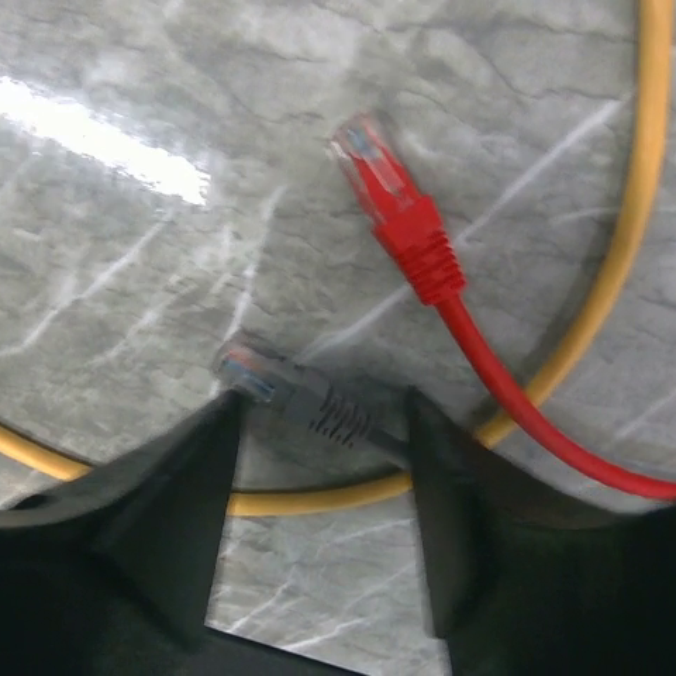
forward distance from the fingertips along the gripper's axis to the red plug near (380, 176) = 1.9cm.
the red plug near (380, 176) left-right relation to gripper = Right.
the grey plug near (282, 387) offset from gripper (L/R) = Left by 0.9cm.
